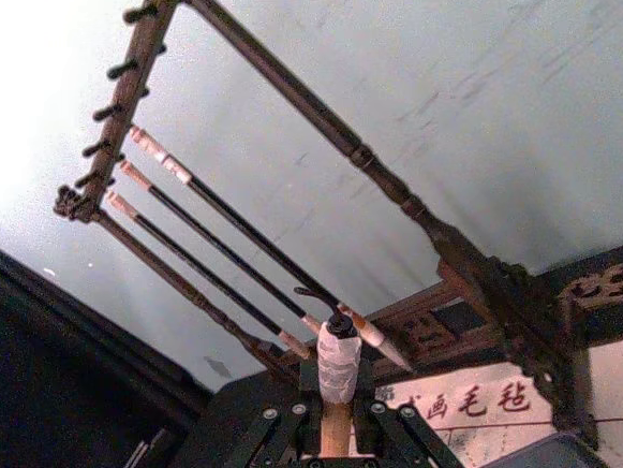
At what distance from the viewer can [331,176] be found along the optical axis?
1.313 feet

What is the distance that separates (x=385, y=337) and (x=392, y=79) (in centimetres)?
19.0

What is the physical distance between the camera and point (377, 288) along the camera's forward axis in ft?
1.583

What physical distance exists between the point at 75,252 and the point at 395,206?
0.647 metres

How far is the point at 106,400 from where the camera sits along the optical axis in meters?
0.911

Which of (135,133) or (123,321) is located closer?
(135,133)

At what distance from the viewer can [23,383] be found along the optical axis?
86.4cm

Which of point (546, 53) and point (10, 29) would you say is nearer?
point (546, 53)

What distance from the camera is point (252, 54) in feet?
0.703

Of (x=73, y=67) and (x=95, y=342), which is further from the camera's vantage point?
(x=95, y=342)

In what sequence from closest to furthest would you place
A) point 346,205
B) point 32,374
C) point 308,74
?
point 308,74, point 346,205, point 32,374

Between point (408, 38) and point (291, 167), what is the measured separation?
0.554 ft

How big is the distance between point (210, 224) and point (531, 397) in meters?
0.385

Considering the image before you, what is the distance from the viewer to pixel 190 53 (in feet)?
1.223

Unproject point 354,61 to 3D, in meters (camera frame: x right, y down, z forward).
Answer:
(0.032, -0.128, 0.313)

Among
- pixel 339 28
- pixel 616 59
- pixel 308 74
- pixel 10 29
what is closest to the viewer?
pixel 616 59

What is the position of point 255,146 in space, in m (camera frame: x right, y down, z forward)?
(-0.054, -0.086, 0.415)

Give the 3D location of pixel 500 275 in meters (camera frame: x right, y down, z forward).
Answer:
(0.114, 0.025, 0.253)

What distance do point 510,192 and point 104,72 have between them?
0.408m

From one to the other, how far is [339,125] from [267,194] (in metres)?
0.240

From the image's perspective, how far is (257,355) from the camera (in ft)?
1.365

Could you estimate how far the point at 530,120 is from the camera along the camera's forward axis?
28.9 cm

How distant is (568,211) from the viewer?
32.1 centimetres
